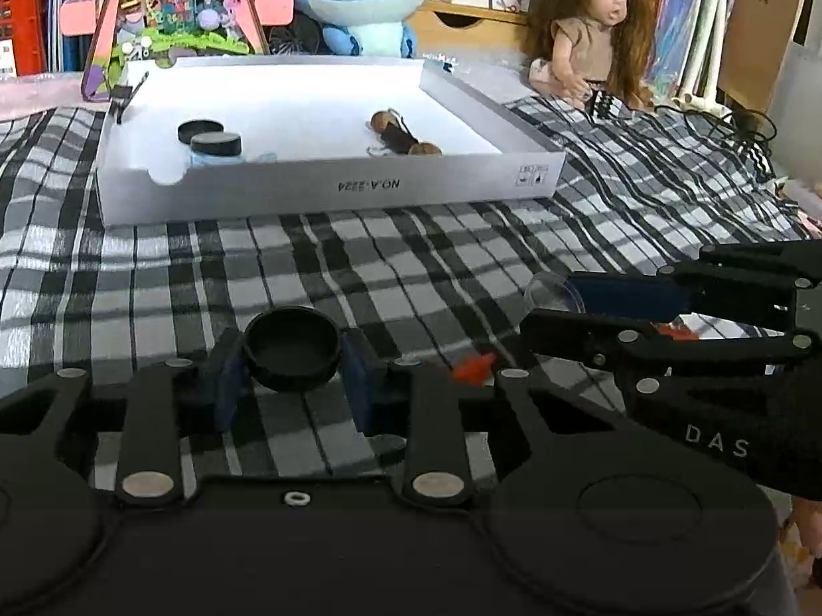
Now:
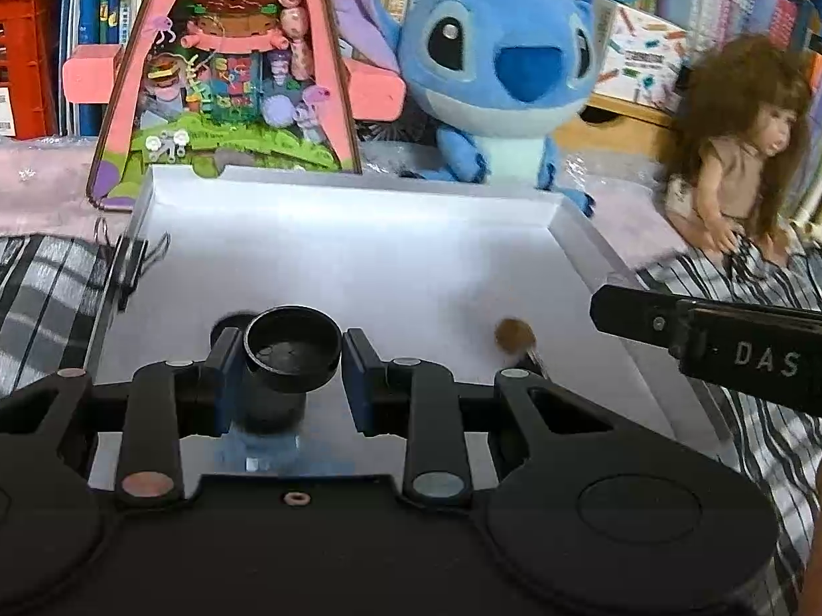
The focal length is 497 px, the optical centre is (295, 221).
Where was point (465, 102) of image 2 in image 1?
[333, 0]
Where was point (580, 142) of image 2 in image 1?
[447, 41]
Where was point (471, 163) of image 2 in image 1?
[347, 44]
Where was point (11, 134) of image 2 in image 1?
[14, 75]
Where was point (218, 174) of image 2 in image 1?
[172, 65]
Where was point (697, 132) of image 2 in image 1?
[545, 20]
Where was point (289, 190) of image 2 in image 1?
[221, 68]
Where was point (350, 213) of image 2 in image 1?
[265, 80]
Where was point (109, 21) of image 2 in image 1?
out of view
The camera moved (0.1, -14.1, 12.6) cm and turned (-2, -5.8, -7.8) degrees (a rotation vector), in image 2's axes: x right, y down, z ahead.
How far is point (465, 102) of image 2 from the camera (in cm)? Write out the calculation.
Same point in image 1: (333, 0)
Lens distortion: too large to triangulate
Depth by eye ~ 30.1 cm
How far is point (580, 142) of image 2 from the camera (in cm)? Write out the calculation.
Same point in image 1: (447, 41)
Lens distortion: too large to triangulate
Depth by eye ~ 42.9 cm
